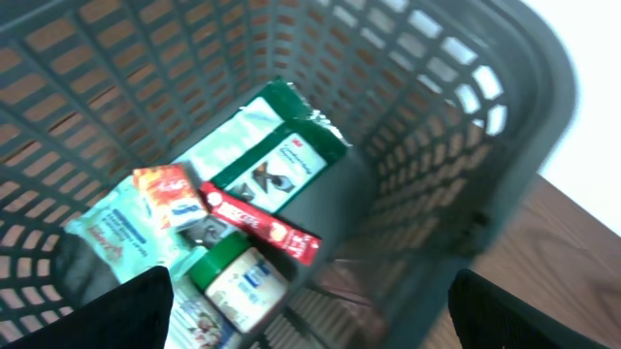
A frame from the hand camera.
The grey plastic basket at (437, 77): lateral and vertical shift needed to align the TCP? Roughly is fine. Answer: right 4 inches; up 1 inch
Given the gripper's current pointing direction, how far ahead of the fingertips is the grey plastic basket at (437, 77)? Roughly is fine. Answer: 8 inches
